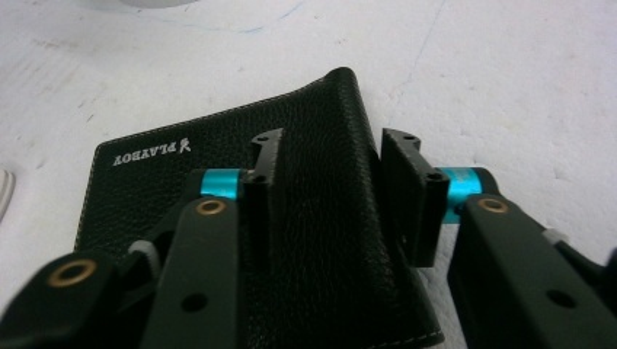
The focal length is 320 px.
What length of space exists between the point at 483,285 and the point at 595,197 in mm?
64

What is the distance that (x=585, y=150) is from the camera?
0.10m

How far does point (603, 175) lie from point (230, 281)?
0.11 m

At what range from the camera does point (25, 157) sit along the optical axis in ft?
0.53

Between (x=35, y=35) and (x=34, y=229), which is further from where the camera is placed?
(x=35, y=35)

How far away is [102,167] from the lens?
132mm

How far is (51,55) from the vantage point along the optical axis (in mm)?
204

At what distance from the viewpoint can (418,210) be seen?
0.241 feet

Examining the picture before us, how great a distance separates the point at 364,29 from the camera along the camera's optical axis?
0.15 metres

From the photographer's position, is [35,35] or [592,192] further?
[35,35]

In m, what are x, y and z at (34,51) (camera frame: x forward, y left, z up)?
(0.212, 0.185, 0.083)

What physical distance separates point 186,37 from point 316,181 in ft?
0.44

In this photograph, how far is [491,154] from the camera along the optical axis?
0.11 metres

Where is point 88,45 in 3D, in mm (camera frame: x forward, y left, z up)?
(199, 140, 82)

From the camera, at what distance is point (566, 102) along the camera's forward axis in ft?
0.36

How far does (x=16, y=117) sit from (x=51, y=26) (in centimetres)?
8.5

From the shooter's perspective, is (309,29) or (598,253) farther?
(309,29)

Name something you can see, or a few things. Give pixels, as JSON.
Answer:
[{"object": "wallet", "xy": [175, 191]}]
